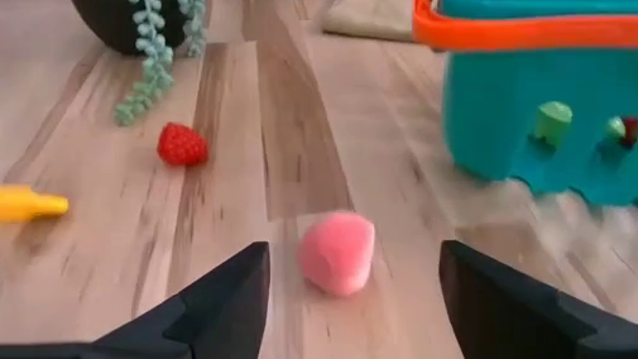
**Question:** the depth at the spot at x=113, y=235? Use a full sentence.
**Answer:** As far as I can tell, the spot at x=113, y=235 is 18.9 centimeters from the camera.

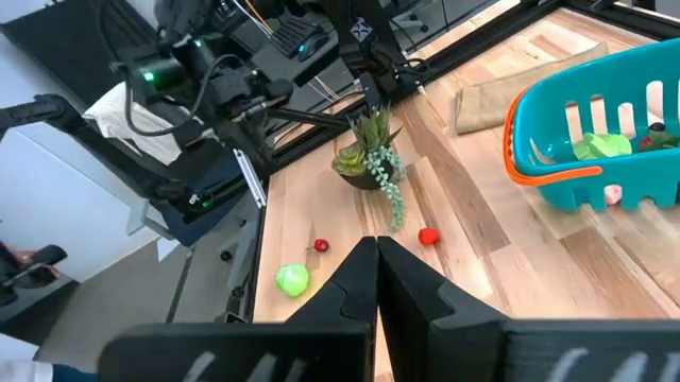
**Question:** the depth at the spot at x=581, y=93? Use a full sentence.
**Answer:** As far as I can tell, the spot at x=581, y=93 is 41.1 centimeters from the camera.

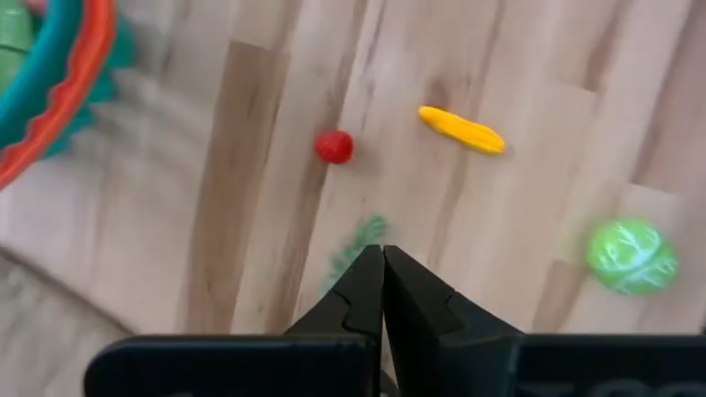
**Question:** the depth at the spot at x=538, y=356? Use a full sentence.
**Answer:** As far as I can tell, the spot at x=538, y=356 is 3.5 centimeters from the camera.

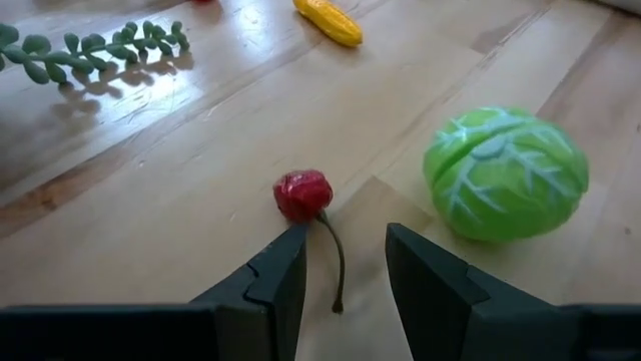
**Question:** the depth at the spot at x=95, y=76? Use a full sentence.
**Answer:** As far as I can tell, the spot at x=95, y=76 is 17.1 centimeters from the camera.

